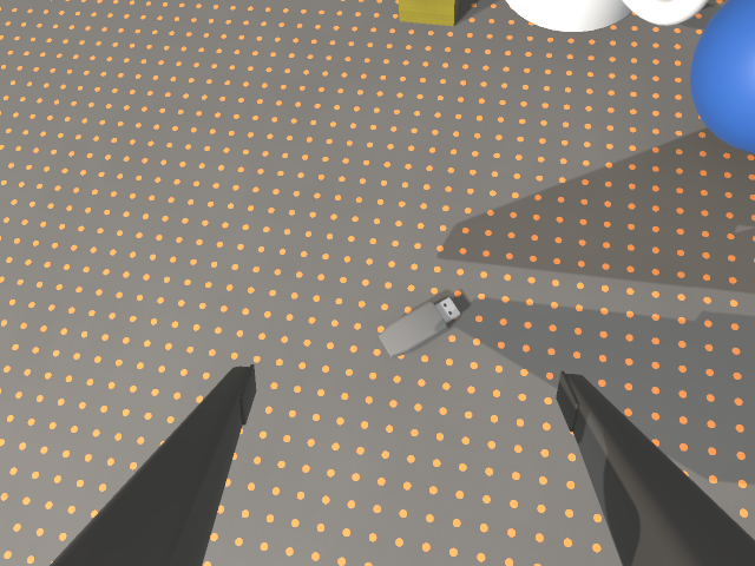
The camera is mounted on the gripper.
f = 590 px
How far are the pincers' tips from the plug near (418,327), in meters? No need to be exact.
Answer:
0.05 meters
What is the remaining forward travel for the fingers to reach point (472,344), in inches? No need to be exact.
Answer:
2 inches
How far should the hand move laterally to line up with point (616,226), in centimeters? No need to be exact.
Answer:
right 9 centimeters
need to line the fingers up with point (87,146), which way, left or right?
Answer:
left
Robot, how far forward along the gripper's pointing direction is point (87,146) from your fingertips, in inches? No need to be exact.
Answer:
5 inches
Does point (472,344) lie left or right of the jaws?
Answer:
right
